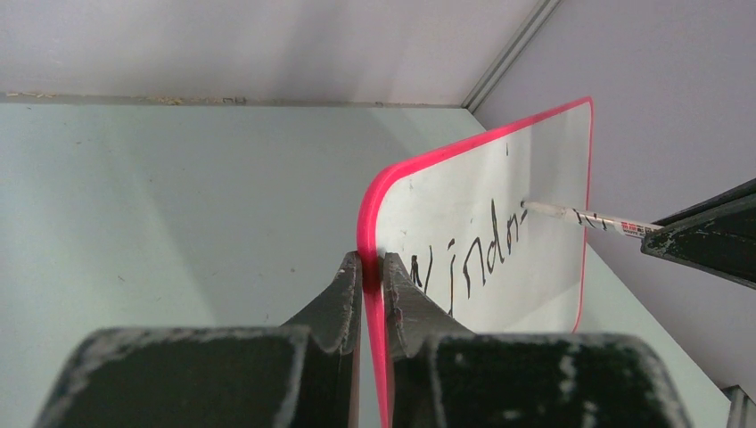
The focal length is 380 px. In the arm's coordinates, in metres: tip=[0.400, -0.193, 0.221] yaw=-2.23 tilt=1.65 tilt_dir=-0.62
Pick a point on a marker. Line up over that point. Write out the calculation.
Marker: pixel (587, 218)
Where the gripper would land: (376, 263)
Error right in the image: about 0.154 m
Error up in the image: about 0.087 m
Image right, in the arm's axes = (cos(yaw), sin(yaw)) = (cos(-2.23), sin(-2.23)) = (-0.612, -0.790)
Image up, in the arm's axes = (-sin(yaw), cos(yaw)) = (0.790, -0.612)
Move = error right * image right + error up * image up = 0.154 * (-0.612, -0.790) + 0.087 * (0.790, -0.612) = (-0.026, -0.175) m
Goal = tip + move = (0.400, -0.193) + (-0.026, -0.175) = (0.374, -0.368) m
Length of the move = sqrt((-0.026)^2 + (-0.175)^2) = 0.177 m
Lined up to begin with (within 0.02 m)? 0.177 >= 0.02, so no
